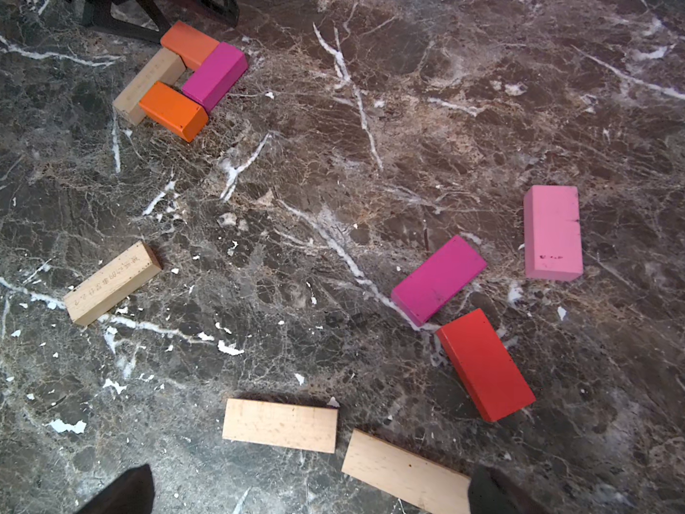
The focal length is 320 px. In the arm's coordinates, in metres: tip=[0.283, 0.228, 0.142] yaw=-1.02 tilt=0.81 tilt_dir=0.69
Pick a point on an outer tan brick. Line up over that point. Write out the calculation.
Outer tan brick: at (280, 426)
Spot straight below the gripper: (336, 449)
Error right in the picture ≈ -0.036 m
Error up in the picture ≈ 0.012 m
Picture right, in the arm's axes = (cos(yaw), sin(yaw)) = (cos(-1.02), sin(-1.02)) = (0.523, -0.852)
Picture up, in the arm's axes = (-sin(yaw), cos(yaw)) = (0.852, 0.523)
Move = error right × picture right + error up × picture up = -0.036 × (0.523, -0.852) + 0.012 × (0.852, 0.523) = (-0.009, 0.037) m
Goal = tip + move = (0.283, 0.228) + (-0.009, 0.037) = (0.274, 0.265) m
Distance to move = √((-0.009)² + 0.037²) = 0.038 m
Lined up already (within 0.02 m)? 0.038 ≥ 0.02, so no
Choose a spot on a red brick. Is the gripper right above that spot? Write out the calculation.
Red brick: at (484, 364)
Spot straight below the gripper: (336, 449)
Error right in the picture ≈ 0.095 m
Error up in the picture ≈ 0.047 m
Picture right, in the arm's axes = (cos(yaw), sin(yaw)) = (cos(-1.02), sin(-1.02)) = (0.523, -0.852)
Picture up, in the arm's axes = (-sin(yaw), cos(yaw)) = (0.852, 0.523)
Move = error right × picture right + error up × picture up = 0.095 × (0.523, -0.852) + 0.047 × (0.852, 0.523) = (0.090, -0.056) m
Goal = tip + move = (0.283, 0.228) + (0.090, -0.056) = (0.373, 0.172) m
Distance to move = √(0.090² + (-0.056)²) = 0.106 m
Lined up (within 0.02 m)? 0.106 ≥ 0.02, so no
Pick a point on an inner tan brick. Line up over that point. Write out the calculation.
Inner tan brick: at (406, 476)
Spot straight below the gripper: (336, 449)
Error right in the picture ≈ 0.041 m
Error up in the picture ≈ -0.013 m
Picture right, in the arm's axes = (cos(yaw), sin(yaw)) = (cos(-1.02), sin(-1.02)) = (0.523, -0.852)
Picture up, in the arm's axes = (-sin(yaw), cos(yaw)) = (0.852, 0.523)
Move = error right × picture right + error up × picture up = 0.041 × (0.523, -0.852) + (-0.013) × (0.852, 0.523) = (0.010, -0.042) m
Goal = tip + move = (0.283, 0.228) + (0.010, -0.042) = (0.293, 0.186) m
Distance to move = √(0.010² + (-0.042)²) = 0.043 m
Lined up already (within 0.02 m)? 0.043 ≥ 0.02, so no
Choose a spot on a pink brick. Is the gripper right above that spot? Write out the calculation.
Pink brick: at (552, 231)
Spot straight below the gripper: (336, 449)
Error right in the picture ≈ 0.150 m
Error up in the picture ≈ 0.130 m
Picture right, in the arm's axes = (cos(yaw), sin(yaw)) = (cos(-1.02), sin(-1.02)) = (0.523, -0.852)
Picture up, in the arm's axes = (-sin(yaw), cos(yaw)) = (0.852, 0.523)
Move = error right × picture right + error up × picture up = 0.150 × (0.523, -0.852) + 0.130 × (0.852, 0.523) = (0.189, -0.060) m
Goal = tip + move = (0.283, 0.228) + (0.189, -0.060) = (0.472, 0.168) m
Distance to move = √(0.189² + (-0.060)²) = 0.198 m
Lined up (within 0.02 m)? 0.198 ≥ 0.02, so no
